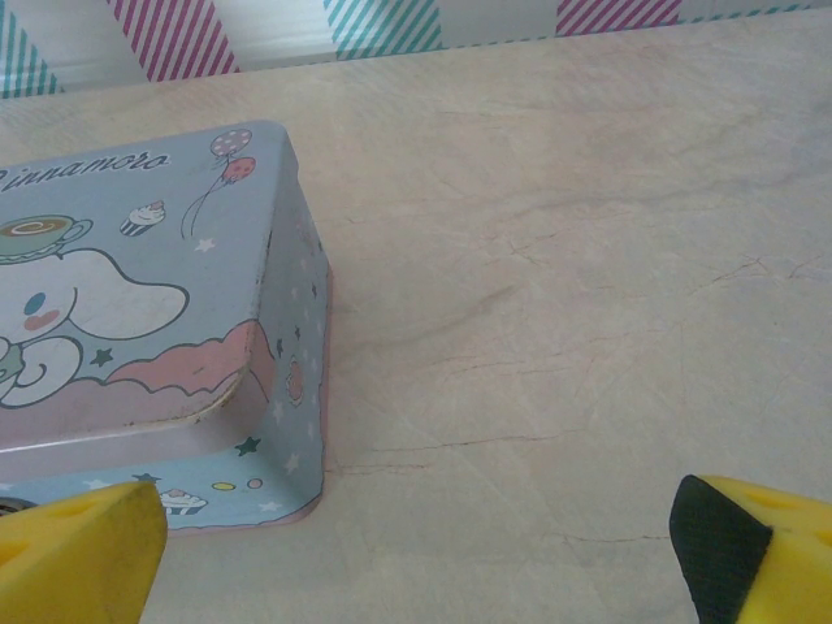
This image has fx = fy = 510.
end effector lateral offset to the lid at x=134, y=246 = left 8.5 cm
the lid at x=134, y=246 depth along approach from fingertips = 7.9 cm
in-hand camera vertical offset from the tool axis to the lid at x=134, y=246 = up 2.3 cm
